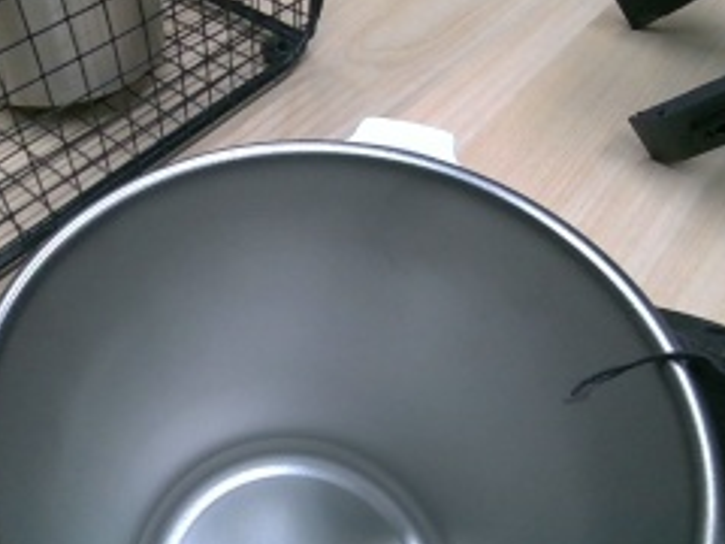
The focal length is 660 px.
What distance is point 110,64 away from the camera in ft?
0.800

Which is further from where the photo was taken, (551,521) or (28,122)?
(28,122)

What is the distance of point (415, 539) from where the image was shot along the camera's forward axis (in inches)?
4.85

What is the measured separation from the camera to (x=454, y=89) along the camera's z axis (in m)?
0.296

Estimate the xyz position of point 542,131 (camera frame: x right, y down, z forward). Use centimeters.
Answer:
(7.1, -5.7, 28.3)

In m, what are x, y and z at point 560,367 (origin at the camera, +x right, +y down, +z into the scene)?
(0.028, 0.014, 0.100)

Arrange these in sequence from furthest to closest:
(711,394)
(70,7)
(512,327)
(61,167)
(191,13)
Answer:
(191,13), (61,167), (70,7), (512,327), (711,394)

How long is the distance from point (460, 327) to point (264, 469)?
51 millimetres

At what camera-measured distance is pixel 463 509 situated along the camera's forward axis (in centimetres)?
11.4

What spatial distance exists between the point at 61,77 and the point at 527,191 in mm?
180

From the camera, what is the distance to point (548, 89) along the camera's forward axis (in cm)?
30.2

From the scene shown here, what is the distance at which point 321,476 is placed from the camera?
0.131m

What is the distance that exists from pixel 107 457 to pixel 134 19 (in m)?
0.199

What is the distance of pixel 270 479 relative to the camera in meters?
0.130

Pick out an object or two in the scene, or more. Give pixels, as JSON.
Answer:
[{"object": "tumbler", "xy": [61, 13]}]

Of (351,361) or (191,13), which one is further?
(191,13)

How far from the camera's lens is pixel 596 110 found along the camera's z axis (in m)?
0.295

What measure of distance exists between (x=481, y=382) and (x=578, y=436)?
0.056ft
